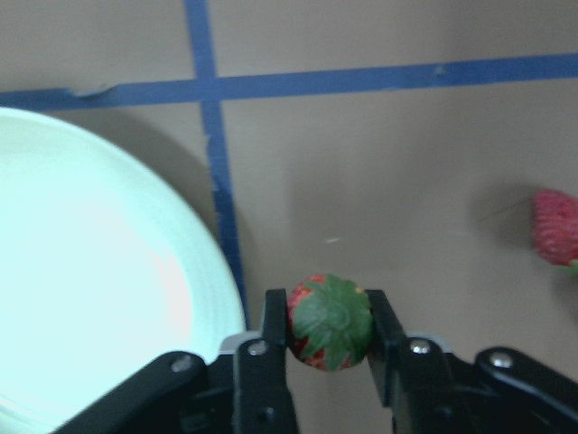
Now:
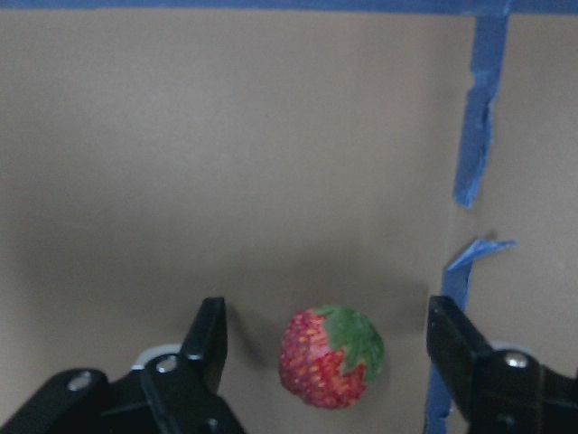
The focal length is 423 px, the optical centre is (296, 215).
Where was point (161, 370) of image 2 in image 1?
on the gripper
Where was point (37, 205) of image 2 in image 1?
[432, 220]
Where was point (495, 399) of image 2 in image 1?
on the gripper
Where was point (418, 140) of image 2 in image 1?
out of view
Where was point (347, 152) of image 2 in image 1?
out of view
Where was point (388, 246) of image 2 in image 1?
out of view
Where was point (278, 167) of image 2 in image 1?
out of view
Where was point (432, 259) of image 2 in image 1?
out of view
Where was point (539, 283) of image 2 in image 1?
out of view
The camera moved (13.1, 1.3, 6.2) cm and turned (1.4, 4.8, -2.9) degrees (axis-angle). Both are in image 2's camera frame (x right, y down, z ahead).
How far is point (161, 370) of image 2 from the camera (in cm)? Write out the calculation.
Match in image 1: it moves with the camera, so can't triangulate
Depth ≈ 10.3 cm
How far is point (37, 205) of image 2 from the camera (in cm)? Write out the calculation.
Match in image 1: (432, 220)
Lens distortion: small
With the camera's turn undone = (432, 220) rotated by (-1.4, -4.8, 2.9) degrees = (393, 236)
Shift in x = 393 − 37 = 356 px
Pixels from centre = 393 − 296 = 97 px
Depth = (focal length × move right − pixels from centre × move ahead) ÷ shift = (423 × 13.1 − 97 × 6.2) ÷ 356 = (5541.3 − 601.4) ÷ 356 = 4939.9 ÷ 356 = 13.9 cm
